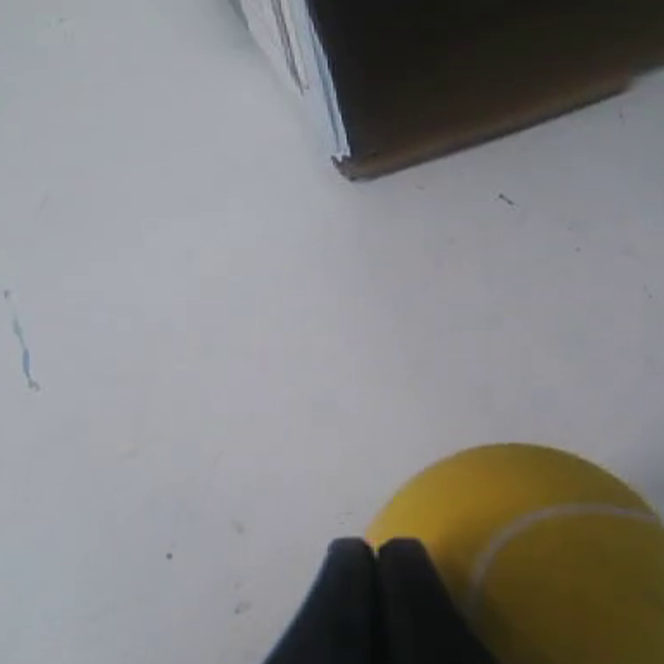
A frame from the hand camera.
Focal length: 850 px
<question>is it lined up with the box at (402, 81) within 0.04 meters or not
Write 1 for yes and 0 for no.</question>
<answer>0</answer>
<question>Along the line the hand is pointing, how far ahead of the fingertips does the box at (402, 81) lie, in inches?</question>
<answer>7.2</answer>
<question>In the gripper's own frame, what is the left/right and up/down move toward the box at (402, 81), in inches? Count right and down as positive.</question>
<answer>0.4, -2.5</answer>
